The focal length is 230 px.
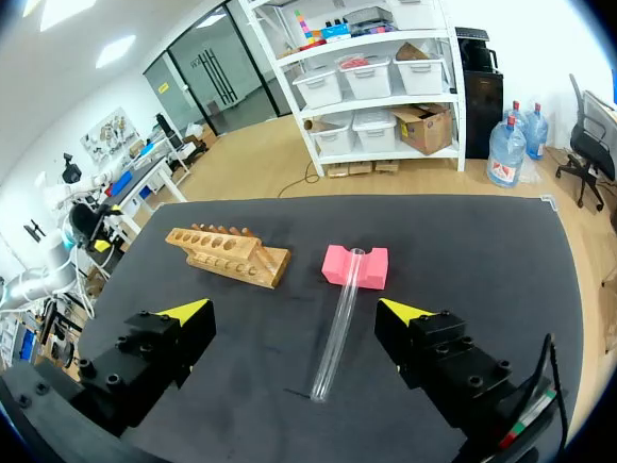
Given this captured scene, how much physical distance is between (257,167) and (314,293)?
90.27 inches

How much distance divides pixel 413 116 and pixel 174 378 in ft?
5.068

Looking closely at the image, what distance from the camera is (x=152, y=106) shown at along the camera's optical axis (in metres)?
3.482

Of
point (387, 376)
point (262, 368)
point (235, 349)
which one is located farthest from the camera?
point (235, 349)

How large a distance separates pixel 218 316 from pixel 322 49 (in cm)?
142.0

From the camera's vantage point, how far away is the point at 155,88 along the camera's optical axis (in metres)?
3.296

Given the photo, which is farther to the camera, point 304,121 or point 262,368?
point 304,121

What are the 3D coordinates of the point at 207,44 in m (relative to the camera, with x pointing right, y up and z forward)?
(-1.630, 3.059, 2.437)

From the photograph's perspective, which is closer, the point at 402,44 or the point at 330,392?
the point at 330,392

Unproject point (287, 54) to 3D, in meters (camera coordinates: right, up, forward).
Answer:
(-0.127, 1.147, 1.128)

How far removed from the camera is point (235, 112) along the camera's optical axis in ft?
11.564

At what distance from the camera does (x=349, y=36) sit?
925 millimetres

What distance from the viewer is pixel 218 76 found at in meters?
2.948

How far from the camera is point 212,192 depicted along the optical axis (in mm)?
2427

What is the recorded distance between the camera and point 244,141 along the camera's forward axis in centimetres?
317.3

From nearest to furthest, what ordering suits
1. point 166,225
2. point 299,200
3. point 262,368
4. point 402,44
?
point 262,368
point 299,200
point 166,225
point 402,44

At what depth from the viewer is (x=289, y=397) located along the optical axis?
22.1 centimetres

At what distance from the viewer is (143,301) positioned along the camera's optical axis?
0.418m

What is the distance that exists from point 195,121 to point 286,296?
4.873 metres

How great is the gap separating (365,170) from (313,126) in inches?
20.54

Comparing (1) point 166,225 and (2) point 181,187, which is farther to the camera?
(2) point 181,187

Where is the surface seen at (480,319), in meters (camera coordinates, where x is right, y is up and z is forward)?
(0.211, -0.111, 0.201)

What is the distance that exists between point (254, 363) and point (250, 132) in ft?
12.049
